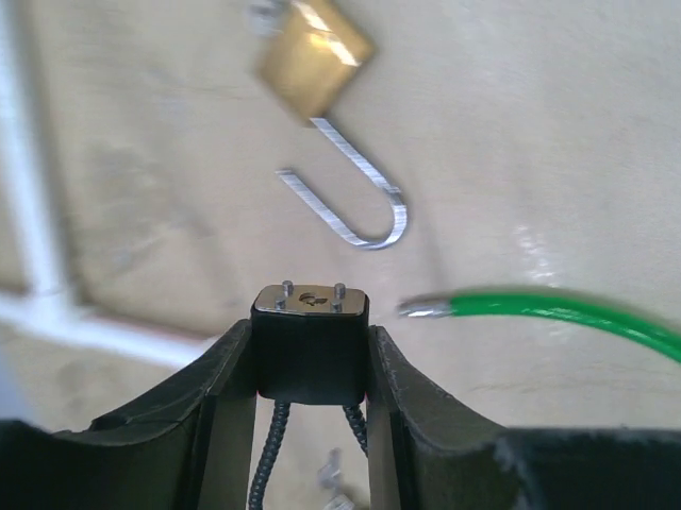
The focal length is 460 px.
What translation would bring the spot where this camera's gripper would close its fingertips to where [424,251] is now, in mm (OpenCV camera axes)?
(58, -28, 124)

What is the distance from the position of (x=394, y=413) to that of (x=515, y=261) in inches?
7.83

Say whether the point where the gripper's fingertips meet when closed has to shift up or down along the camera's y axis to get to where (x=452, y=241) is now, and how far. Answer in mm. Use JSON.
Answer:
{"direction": "up", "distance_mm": 33}

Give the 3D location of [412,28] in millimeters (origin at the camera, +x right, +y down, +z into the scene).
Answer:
(37, -116, 233)

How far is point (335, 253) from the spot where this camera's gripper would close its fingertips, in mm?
148

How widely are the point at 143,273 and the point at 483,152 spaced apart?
0.891 ft

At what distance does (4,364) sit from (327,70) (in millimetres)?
496

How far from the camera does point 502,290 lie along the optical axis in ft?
0.861

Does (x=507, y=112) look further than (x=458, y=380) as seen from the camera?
No

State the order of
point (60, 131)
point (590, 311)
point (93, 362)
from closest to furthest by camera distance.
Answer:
point (590, 311) → point (60, 131) → point (93, 362)

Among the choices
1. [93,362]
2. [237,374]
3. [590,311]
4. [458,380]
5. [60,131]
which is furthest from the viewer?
[93,362]

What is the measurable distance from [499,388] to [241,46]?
0.855 feet

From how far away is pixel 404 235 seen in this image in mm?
272

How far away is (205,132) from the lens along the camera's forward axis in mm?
298

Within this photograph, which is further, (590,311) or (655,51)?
(590,311)

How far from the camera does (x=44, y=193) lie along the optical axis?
0.349m

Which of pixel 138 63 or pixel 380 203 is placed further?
pixel 138 63

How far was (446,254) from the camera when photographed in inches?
10.53

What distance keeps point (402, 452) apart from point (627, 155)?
0.700ft

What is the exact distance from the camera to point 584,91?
216 millimetres

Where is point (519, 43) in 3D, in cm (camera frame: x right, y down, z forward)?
(8.6, -10.2, 21.9)

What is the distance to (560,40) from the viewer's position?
21.3 centimetres

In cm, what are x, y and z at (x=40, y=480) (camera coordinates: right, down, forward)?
(-2.6, 2.0, 3.9)

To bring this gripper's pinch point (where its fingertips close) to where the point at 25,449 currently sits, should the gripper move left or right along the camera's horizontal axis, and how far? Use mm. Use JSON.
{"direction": "left", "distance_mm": 17}

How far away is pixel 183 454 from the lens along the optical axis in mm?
66

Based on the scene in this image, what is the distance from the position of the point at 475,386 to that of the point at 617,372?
8.0 centimetres

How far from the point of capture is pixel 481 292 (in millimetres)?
267
